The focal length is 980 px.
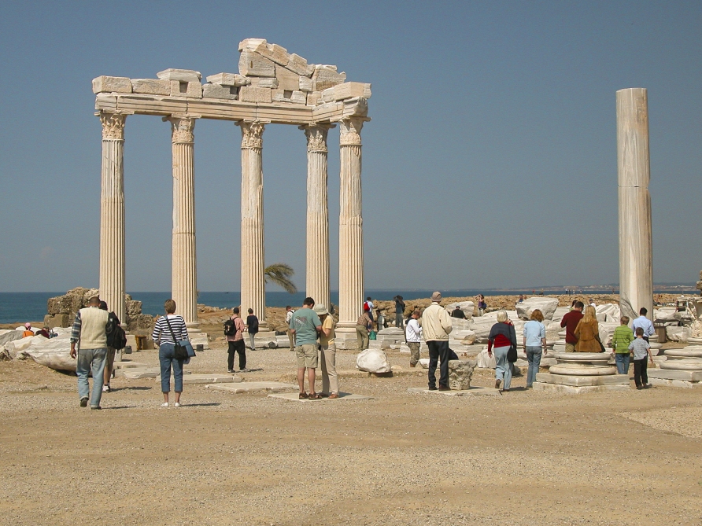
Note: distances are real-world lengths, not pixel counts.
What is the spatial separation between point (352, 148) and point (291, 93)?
3.22m

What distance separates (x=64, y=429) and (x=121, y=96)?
17737 millimetres

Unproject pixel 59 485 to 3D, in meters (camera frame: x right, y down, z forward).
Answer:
(-2.69, 2.05, 9.07)

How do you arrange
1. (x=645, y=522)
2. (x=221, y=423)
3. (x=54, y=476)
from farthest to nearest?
1. (x=221, y=423)
2. (x=54, y=476)
3. (x=645, y=522)

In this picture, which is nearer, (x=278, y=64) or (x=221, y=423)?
(x=221, y=423)

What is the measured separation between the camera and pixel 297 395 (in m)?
16.4

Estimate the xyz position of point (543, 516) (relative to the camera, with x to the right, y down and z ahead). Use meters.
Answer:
(1.56, 2.06, 7.96)

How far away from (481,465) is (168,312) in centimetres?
681

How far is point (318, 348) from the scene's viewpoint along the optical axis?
15.7 meters

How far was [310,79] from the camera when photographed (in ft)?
102

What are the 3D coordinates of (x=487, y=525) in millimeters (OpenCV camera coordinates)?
(1073, 2066, 7708)

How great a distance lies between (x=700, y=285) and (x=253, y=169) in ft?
61.2

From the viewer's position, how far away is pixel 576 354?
58.0ft

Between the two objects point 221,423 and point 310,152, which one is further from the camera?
point 310,152

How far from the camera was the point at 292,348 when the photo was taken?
94.5 feet

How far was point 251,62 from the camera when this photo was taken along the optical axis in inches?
1201

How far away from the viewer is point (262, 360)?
2566 centimetres

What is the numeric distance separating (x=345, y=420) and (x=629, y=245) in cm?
991

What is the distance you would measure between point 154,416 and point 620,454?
250 inches

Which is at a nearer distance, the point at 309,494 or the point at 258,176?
the point at 309,494

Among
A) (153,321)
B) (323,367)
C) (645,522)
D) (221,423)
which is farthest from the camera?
(153,321)

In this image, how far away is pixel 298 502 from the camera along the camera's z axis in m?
8.39

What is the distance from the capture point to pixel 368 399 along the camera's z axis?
52.3ft
